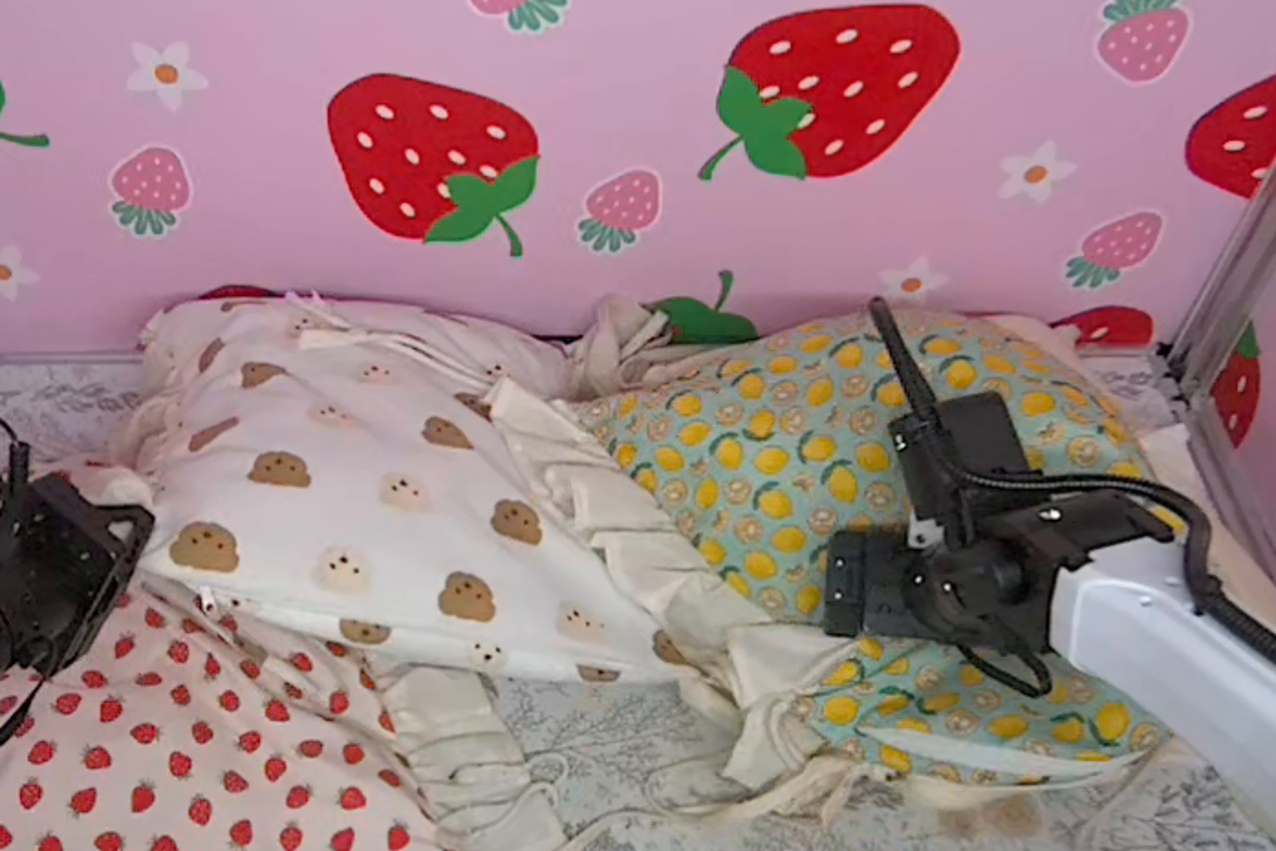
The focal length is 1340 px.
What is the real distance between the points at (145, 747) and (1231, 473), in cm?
98.5
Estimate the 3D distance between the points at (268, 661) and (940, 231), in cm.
70.5
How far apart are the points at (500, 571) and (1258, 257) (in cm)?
74.6
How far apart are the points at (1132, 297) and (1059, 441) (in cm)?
47.7
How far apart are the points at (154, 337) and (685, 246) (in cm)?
47.4
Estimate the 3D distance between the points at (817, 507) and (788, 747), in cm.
16.3
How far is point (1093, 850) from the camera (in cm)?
92.2
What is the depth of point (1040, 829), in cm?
95.3
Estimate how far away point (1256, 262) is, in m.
1.154
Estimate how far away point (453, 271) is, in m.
1.213
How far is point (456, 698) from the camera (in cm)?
100.4
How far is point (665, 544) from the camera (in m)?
0.955
